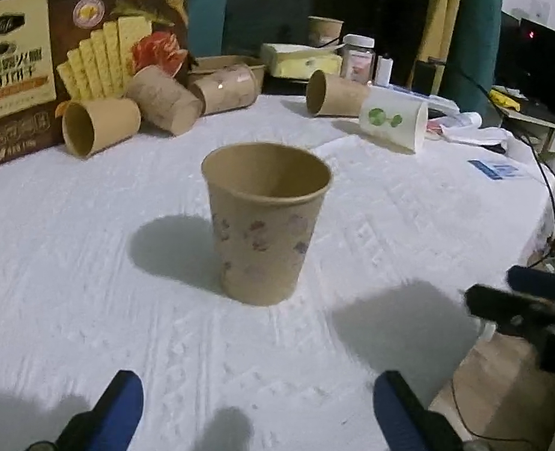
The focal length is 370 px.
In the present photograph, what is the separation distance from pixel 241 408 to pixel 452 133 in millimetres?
558

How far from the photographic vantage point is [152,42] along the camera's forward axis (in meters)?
0.446

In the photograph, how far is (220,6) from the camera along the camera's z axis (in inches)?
22.68

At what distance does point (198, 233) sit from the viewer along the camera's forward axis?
0.949 ft

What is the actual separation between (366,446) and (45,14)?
20.39 inches

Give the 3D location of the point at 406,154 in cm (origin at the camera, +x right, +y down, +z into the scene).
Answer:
(17.5, -10.1, 47.7)

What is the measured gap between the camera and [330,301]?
0.243 meters

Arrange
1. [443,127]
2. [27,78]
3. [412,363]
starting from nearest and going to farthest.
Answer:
[412,363], [27,78], [443,127]

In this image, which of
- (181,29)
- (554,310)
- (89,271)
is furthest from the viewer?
(181,29)

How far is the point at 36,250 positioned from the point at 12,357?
0.106 meters

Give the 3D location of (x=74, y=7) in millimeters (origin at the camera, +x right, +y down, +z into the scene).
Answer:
(-238, -279, 346)

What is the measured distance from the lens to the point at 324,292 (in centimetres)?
25.0

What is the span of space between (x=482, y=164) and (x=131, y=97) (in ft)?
1.641

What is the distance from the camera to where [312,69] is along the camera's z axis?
2.002 ft

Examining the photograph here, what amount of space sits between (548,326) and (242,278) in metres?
0.171

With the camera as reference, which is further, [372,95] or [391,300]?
[372,95]

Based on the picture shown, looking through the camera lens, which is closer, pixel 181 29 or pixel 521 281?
pixel 521 281

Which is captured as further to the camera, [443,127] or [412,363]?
[443,127]

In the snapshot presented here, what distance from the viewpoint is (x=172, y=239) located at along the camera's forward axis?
0.279 m

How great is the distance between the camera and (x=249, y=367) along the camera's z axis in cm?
19.3

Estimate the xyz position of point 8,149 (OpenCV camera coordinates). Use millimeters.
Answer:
(-338, -111, 374)

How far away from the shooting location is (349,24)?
1180 mm

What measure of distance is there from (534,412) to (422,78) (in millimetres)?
1130
